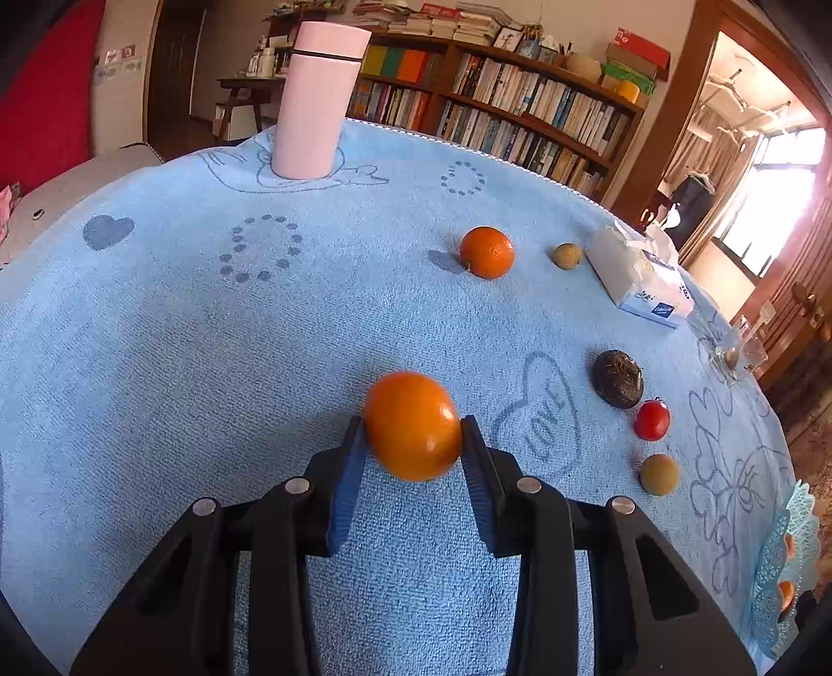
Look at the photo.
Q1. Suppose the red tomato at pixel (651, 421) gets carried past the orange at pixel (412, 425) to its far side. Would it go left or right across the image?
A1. left

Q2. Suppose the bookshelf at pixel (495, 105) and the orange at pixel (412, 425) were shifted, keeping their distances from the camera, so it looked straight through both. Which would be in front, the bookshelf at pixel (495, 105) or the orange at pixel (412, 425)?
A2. the orange

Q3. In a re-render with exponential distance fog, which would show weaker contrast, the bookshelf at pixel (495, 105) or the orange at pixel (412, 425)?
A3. the bookshelf

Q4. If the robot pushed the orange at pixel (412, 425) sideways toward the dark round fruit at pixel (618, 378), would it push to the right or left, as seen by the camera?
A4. right

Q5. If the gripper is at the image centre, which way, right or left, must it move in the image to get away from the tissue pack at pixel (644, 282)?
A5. left

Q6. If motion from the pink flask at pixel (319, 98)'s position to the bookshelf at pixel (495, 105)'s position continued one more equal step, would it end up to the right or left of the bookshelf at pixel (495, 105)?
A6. right

